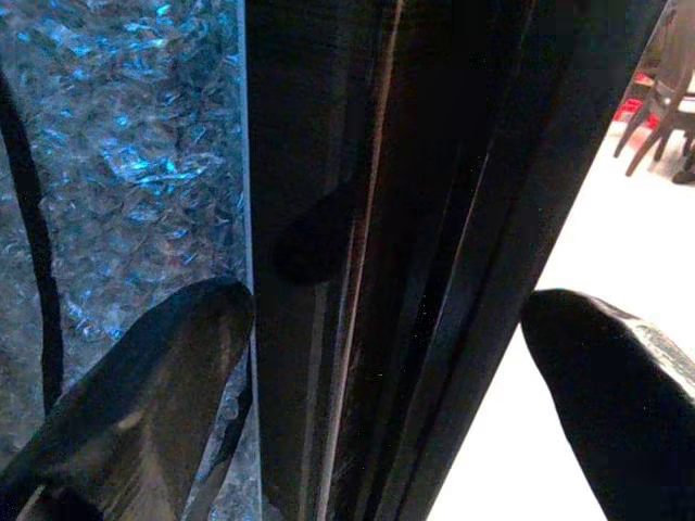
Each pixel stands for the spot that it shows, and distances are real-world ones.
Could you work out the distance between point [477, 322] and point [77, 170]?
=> 10.3 centimeters.
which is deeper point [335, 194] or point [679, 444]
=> Point [335, 194].
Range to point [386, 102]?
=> 8.4 centimeters.
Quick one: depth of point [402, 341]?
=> 12.7 centimeters.
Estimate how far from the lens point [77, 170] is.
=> 10.1 centimeters.
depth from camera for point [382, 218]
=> 9.8 centimeters.
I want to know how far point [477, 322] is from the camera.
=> 11.4 centimeters.
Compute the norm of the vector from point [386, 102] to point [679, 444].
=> 7.1 centimeters.
